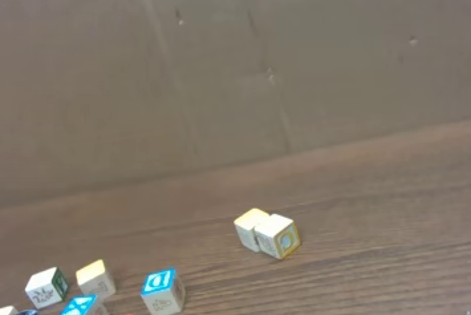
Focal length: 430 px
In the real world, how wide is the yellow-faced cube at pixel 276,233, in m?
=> About 0.044 metres.
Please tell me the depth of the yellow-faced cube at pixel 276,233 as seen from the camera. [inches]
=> About 16.3 inches.
